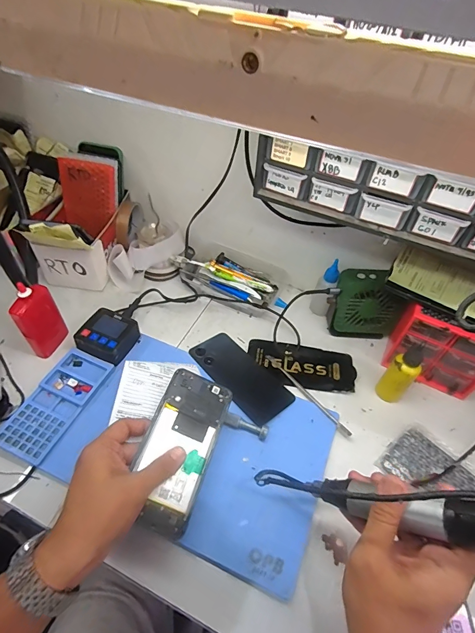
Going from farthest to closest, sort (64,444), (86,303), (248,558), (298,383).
(86,303) > (298,383) > (64,444) > (248,558)

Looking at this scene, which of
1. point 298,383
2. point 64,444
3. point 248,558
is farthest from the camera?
point 298,383

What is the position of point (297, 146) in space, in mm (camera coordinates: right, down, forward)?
(62, -175, 377)

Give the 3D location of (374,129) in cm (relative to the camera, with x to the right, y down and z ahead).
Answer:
(6.1, -8.4, 16.3)

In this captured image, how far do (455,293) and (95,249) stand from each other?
518 mm

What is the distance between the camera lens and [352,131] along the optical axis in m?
0.167

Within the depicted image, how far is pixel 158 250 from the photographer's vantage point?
61.2 cm

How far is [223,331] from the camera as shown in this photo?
23.20 inches

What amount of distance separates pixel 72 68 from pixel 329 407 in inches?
18.22

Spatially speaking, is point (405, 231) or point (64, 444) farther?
point (64, 444)

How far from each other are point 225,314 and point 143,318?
0.134m

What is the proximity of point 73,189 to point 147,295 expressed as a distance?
217 mm

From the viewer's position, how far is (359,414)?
51.0cm

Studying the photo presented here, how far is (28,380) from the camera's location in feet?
1.690

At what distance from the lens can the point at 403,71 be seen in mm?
146

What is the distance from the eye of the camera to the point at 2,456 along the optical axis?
1.491 feet

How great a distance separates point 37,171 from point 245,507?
24.68 inches

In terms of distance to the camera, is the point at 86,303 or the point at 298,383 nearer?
the point at 298,383

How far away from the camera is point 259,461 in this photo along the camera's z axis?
450 mm

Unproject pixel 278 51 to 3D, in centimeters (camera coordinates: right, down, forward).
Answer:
(1.8, -11.4, 15.7)

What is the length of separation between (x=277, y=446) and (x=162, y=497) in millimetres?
162

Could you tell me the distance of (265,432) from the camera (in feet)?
1.509

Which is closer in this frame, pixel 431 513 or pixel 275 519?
pixel 431 513
